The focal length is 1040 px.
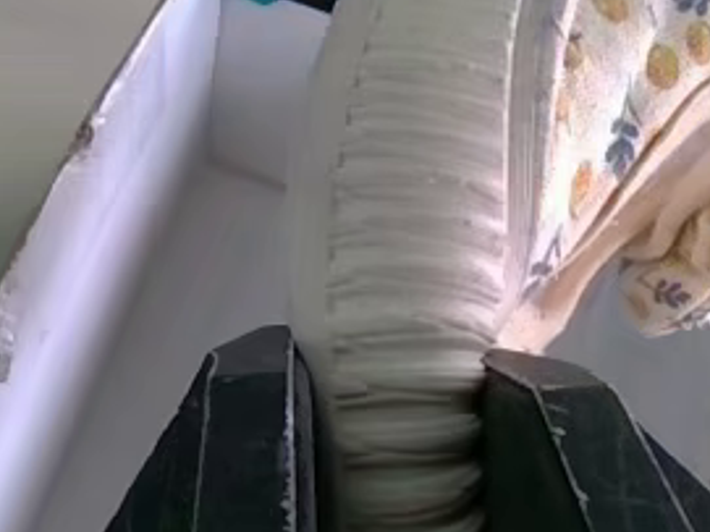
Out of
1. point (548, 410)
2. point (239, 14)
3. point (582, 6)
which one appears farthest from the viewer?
point (239, 14)

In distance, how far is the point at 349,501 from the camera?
0.088m

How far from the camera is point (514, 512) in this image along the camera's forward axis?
8.0 cm

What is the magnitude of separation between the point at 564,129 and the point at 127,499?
0.066m

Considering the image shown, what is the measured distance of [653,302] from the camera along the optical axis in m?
0.169

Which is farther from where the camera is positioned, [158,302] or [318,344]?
[158,302]

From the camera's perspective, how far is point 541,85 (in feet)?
0.335

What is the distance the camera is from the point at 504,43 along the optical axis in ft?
0.323

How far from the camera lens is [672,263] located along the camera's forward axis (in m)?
0.164

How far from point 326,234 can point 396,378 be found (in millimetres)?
15

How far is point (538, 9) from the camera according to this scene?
0.331 ft

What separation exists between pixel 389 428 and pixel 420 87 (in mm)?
31

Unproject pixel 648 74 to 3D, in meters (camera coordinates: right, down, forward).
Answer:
(0.036, -0.023, 0.129)

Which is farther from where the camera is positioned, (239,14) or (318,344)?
(239,14)

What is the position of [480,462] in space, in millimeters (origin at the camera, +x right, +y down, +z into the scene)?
(11, 17, 89)

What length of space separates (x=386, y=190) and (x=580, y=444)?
30mm

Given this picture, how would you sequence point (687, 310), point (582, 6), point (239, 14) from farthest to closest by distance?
1. point (239, 14)
2. point (687, 310)
3. point (582, 6)

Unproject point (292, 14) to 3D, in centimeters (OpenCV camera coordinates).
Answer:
(-1.4, -5.4, 22.7)

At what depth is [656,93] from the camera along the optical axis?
130mm

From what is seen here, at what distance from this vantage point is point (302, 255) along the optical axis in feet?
0.306
